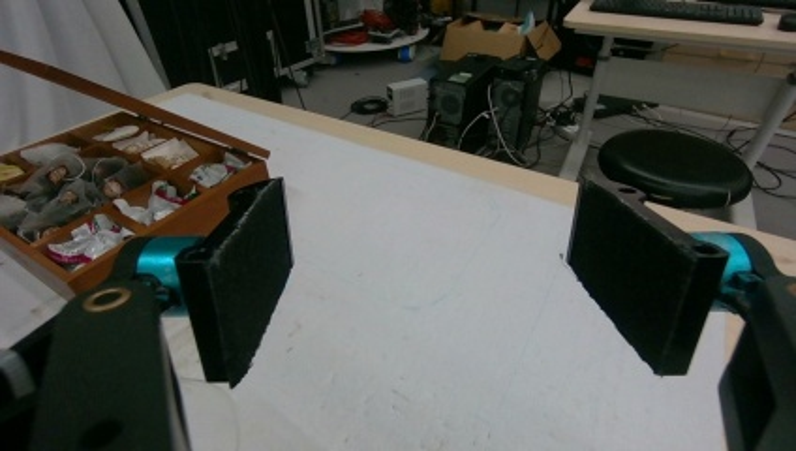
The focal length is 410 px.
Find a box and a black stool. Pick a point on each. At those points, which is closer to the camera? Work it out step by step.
Box: pixel (481, 32), depth ≈ 237.2 cm
Black stool: pixel (678, 166), depth ≈ 90.7 cm
Comparison: 90.7 < 237.2
Closer: black stool
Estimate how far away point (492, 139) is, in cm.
177.8
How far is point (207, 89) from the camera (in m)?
0.765
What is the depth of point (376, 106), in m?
2.272
